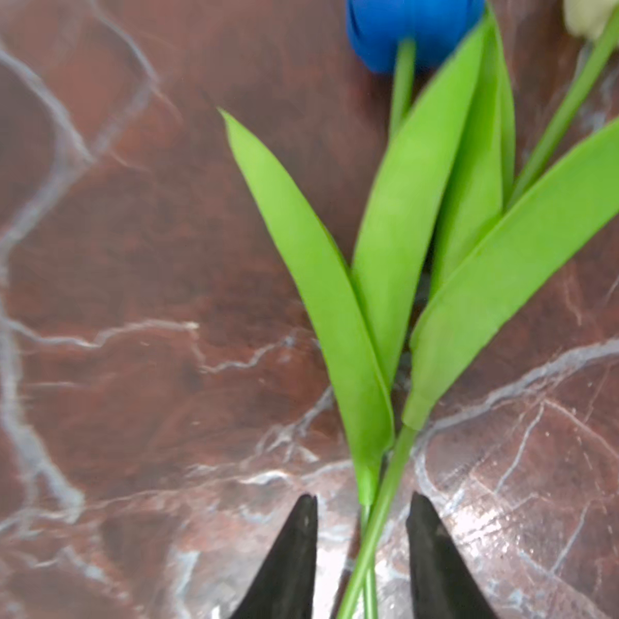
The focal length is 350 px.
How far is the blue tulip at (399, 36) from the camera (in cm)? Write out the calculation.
Physical size ≈ 2.8 cm
Edges: (348, 36), (463, 36)
Apparent size = 463 - 348 = 115 px
Depth = focal length · physical size / apparent size = 350 · 2.8 / 115 = 8.5 cm
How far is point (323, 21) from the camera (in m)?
0.10
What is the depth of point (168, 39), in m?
0.10
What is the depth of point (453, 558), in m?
0.07
